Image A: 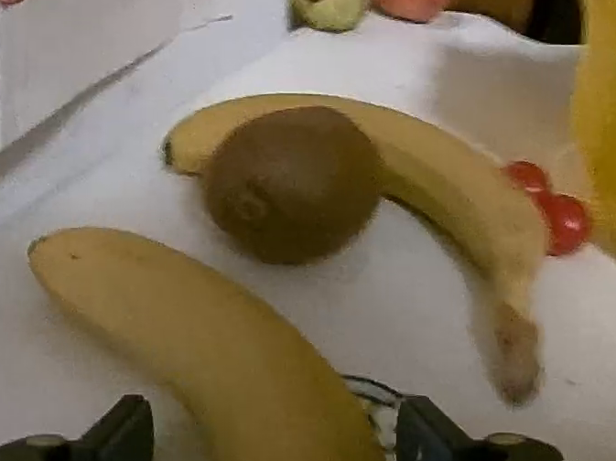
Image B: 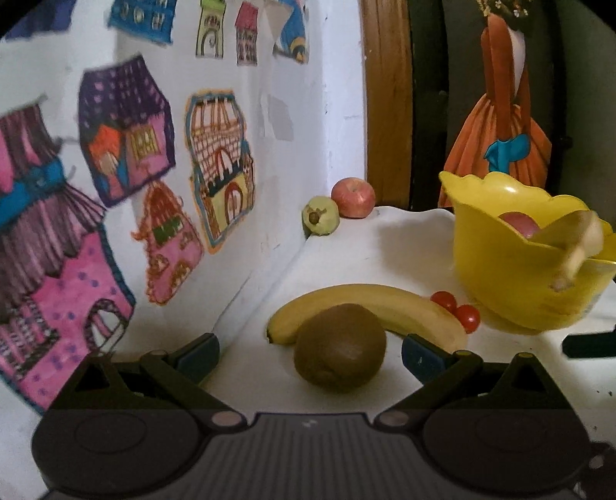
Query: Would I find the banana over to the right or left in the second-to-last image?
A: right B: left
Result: A
